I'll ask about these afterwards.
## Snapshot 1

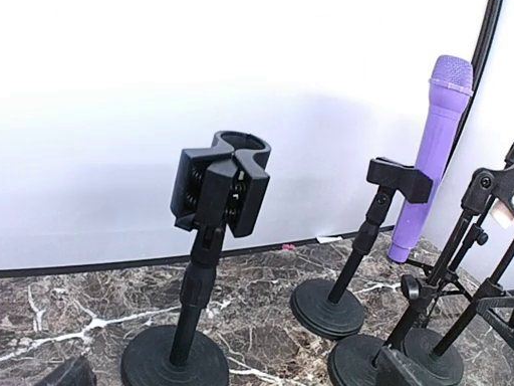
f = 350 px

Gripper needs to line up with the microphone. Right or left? right
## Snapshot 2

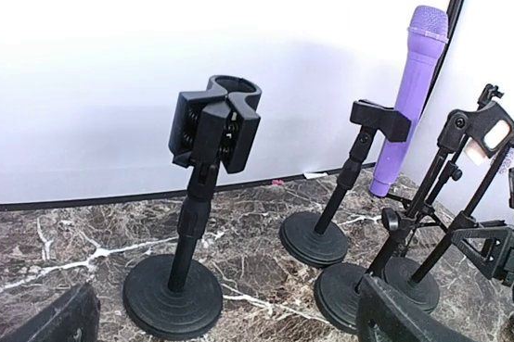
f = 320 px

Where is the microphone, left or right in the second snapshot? right
